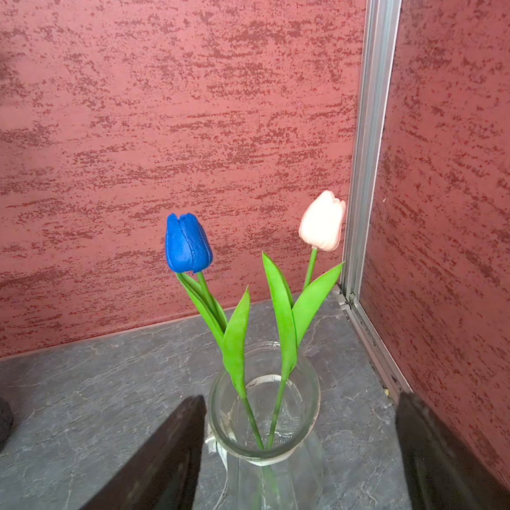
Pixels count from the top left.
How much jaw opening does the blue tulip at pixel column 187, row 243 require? It measures about 3.1 centimeters.
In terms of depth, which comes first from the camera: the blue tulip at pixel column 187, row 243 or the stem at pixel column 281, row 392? I'd say the blue tulip.
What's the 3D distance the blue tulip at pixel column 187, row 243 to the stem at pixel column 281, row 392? Approximately 14.9 centimeters.
